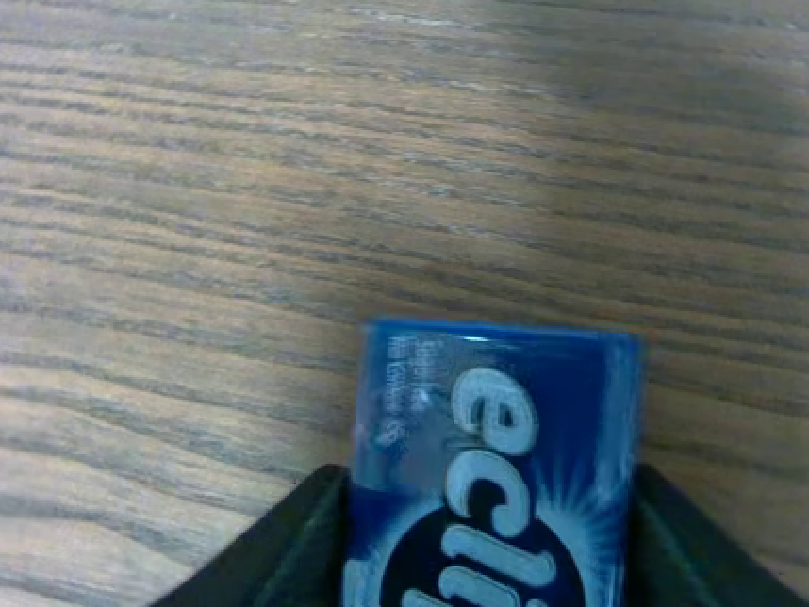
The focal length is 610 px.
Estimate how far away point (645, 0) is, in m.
0.11
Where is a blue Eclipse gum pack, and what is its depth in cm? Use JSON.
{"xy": [500, 406], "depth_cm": 7.7}
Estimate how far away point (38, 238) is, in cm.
11.8
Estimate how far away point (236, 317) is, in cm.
11.1
